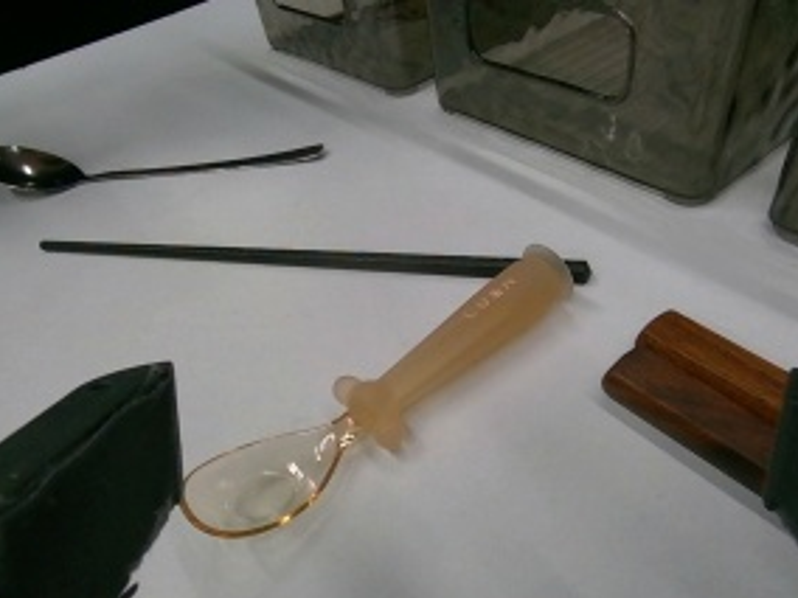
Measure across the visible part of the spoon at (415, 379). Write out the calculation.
Actual size ≈ 12.8 cm
Endpoints: (195, 526), (570, 277)
Apparent size = √((570 − 195)² + (526 − 277)²) = 450 px
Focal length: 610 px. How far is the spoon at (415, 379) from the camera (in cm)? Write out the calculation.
Depth = focal length × actual size / apparent size = 610 × 12.8 / 450 = 17.4 cm
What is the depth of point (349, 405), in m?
0.174
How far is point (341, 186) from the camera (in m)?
0.270
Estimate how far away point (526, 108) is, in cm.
25.6
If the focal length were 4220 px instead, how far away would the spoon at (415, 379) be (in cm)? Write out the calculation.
Depth = focal length × actual size / apparent size = 4220 × 12.8 / 450 = 120.0 cm
